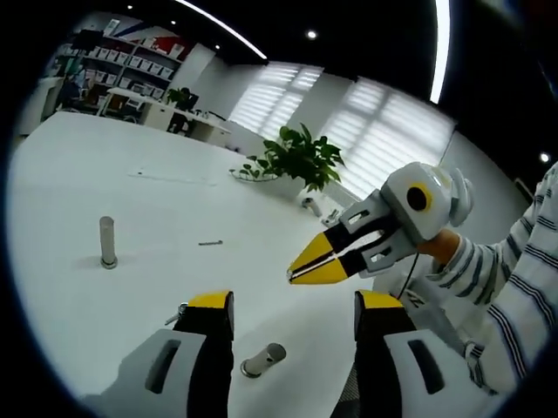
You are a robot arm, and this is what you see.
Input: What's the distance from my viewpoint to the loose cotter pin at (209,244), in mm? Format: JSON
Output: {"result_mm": 307}
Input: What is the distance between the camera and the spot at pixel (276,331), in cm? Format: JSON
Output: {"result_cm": 22.0}
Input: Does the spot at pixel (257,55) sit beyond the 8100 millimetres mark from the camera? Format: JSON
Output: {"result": false}
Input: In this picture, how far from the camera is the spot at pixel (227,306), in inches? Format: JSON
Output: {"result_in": 3.3}
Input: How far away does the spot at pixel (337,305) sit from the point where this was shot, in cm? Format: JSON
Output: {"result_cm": 35.3}
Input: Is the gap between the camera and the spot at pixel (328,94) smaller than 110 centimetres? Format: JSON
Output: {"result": false}
